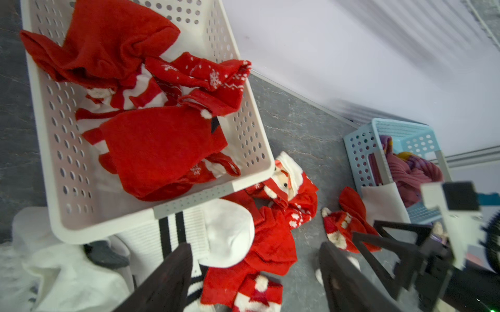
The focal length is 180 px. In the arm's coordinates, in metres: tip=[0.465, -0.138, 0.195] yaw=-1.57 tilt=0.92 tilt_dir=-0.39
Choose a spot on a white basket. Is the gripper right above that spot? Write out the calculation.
White basket: at (91, 212)
Spot straight below the gripper: (199, 237)
Offset right in the picture ≈ -0.111 m
Offset up in the picture ≈ 0.025 m
Picture right, in the arm's axes = (cos(yaw), sin(yaw)) = (cos(-1.57), sin(-1.57)) = (0.001, -1.000)
Picture up, in the arm's axes = (-sin(yaw), cos(yaw)) = (1.000, 0.001)
Move = offset right × picture right + offset up × picture up = -0.111 × (0.001, -1.000) + 0.025 × (1.000, 0.001) = (0.025, 0.111) m
New position = tip + move = (0.465, -0.138) + (0.025, 0.111) = (0.490, -0.027) m
Length of the move = √(0.025² + 0.111²) = 0.114 m
Lined up (within 0.02 m)? 0.114 ≥ 0.02, so no
